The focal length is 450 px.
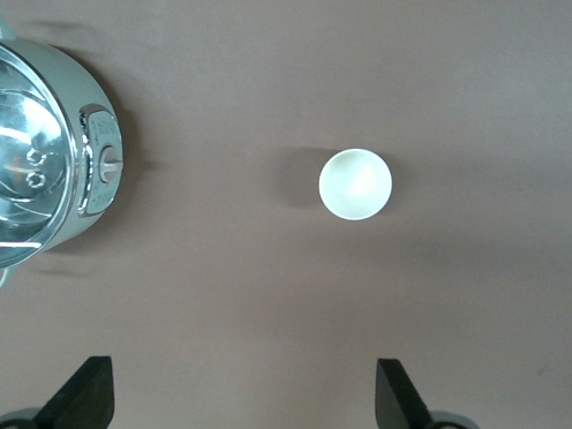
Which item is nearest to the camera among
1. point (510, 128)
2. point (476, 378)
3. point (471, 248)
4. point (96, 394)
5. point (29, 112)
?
point (96, 394)

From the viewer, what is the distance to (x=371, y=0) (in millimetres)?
514

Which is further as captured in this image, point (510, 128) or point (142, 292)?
point (142, 292)

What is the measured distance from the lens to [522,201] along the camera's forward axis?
1.852 feet

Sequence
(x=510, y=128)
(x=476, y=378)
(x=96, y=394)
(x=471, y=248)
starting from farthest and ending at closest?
(x=476, y=378) → (x=471, y=248) → (x=510, y=128) → (x=96, y=394)

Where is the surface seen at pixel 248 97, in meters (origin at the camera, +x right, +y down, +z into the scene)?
(-0.046, -0.142, 0.542)

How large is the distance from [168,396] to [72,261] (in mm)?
238

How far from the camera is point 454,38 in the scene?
52.2 centimetres

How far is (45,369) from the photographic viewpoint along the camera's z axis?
0.64 metres

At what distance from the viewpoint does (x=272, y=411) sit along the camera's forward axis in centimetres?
64.3

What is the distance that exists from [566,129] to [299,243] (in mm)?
352

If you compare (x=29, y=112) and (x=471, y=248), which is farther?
(x=471, y=248)

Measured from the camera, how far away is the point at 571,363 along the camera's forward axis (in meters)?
0.61

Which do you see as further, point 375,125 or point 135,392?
point 135,392

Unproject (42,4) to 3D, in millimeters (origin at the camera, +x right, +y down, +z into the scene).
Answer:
(-292, -252, 521)

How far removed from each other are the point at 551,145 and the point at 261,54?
1.208 ft

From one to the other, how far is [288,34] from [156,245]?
31.5cm

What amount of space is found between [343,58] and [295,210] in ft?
0.63

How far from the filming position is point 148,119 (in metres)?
0.55

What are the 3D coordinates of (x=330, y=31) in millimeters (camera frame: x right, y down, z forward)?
(52, -214, 523)

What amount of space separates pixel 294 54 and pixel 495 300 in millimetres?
409

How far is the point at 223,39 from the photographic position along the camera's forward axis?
52.7 cm

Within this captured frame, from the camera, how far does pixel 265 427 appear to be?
0.65 metres
